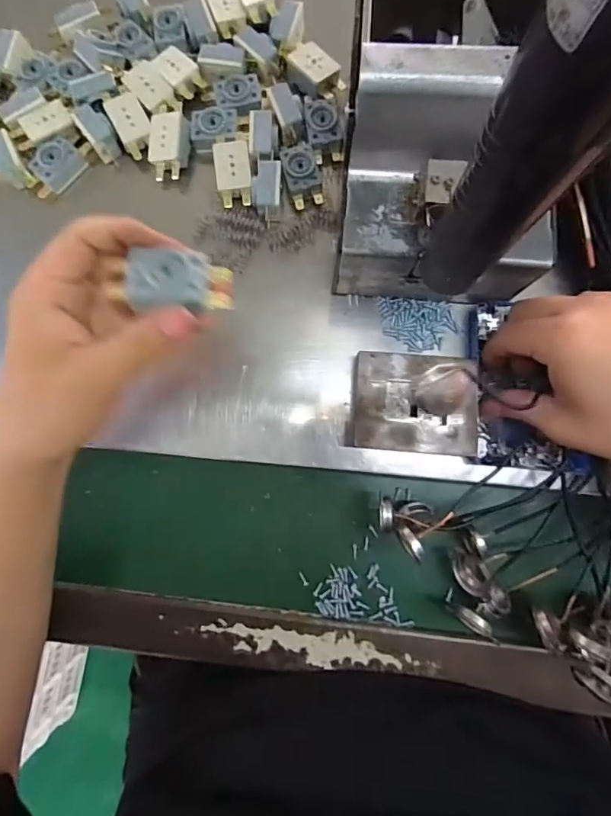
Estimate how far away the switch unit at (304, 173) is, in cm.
35.4
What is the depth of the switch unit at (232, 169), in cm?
35.7
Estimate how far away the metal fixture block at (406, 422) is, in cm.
31.6
